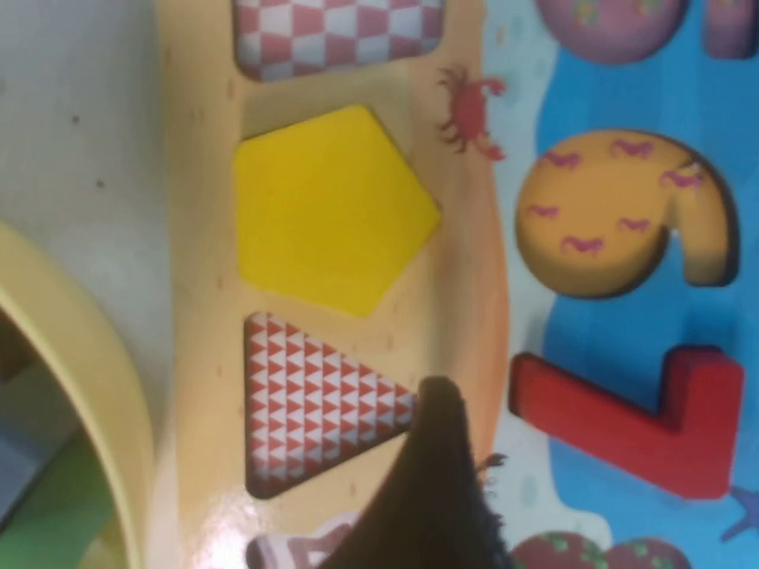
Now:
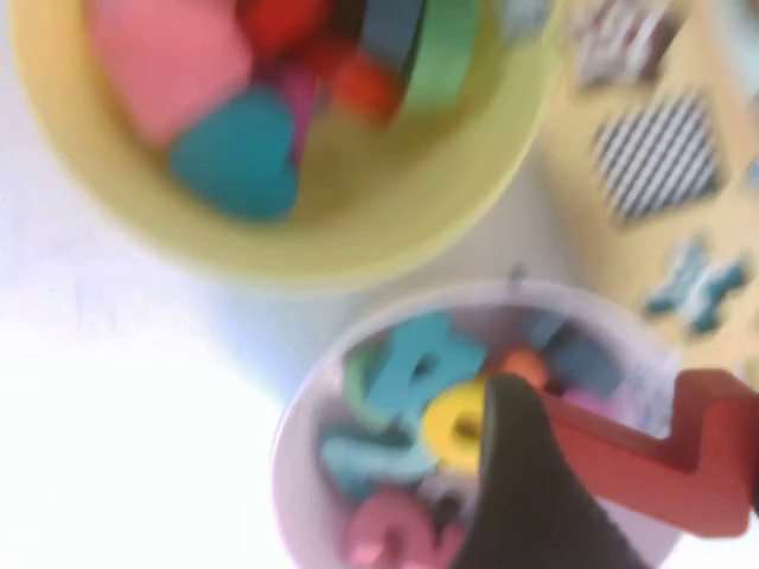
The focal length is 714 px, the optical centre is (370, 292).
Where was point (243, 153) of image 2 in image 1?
out of view
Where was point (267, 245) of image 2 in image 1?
out of view
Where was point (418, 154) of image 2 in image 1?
out of view
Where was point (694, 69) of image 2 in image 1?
out of view
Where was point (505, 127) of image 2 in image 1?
out of view
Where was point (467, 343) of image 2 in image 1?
out of view
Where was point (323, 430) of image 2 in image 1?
out of view
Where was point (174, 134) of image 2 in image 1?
out of view
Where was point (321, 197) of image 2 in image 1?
out of view
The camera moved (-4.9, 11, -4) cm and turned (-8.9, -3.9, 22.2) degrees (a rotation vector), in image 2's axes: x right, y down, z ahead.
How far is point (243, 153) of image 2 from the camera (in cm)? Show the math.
Same point in image 1: out of view, so can't triangulate
Estimated depth ~ 17.7 cm
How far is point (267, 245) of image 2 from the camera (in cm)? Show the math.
Same point in image 1: out of view, so can't triangulate
Estimated depth ~ 17.8 cm
